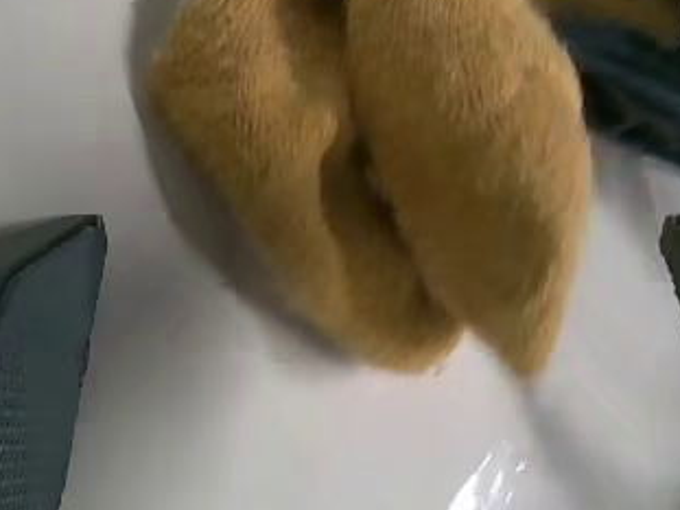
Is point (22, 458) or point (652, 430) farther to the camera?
point (652, 430)

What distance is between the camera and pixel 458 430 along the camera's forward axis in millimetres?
152

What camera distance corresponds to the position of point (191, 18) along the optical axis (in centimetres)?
11.2

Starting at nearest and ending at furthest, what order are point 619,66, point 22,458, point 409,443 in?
point 22,458 → point 409,443 → point 619,66

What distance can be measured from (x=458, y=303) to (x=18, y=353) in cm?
7.1

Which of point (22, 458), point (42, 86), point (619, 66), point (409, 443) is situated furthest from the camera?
point (619, 66)

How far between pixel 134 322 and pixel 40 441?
0.089 ft

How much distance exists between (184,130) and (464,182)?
0.039 meters

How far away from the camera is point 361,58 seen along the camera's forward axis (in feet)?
0.398

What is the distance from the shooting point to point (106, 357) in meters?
0.101

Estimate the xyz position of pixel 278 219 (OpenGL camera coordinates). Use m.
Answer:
(-0.008, 0.005, -0.116)

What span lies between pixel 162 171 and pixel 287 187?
0.017 meters

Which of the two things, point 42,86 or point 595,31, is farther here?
point 595,31

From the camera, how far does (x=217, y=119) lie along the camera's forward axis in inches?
4.41

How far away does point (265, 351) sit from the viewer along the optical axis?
0.120 meters

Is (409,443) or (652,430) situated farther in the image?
(652,430)

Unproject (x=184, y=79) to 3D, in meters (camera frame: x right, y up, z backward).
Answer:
(-0.021, 0.023, -0.111)

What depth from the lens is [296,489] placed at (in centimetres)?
12.2

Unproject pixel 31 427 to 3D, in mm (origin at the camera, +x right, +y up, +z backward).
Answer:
(-28, -16, -77)

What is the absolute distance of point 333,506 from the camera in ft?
0.416

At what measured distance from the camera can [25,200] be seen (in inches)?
3.74

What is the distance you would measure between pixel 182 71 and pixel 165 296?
0.030 meters
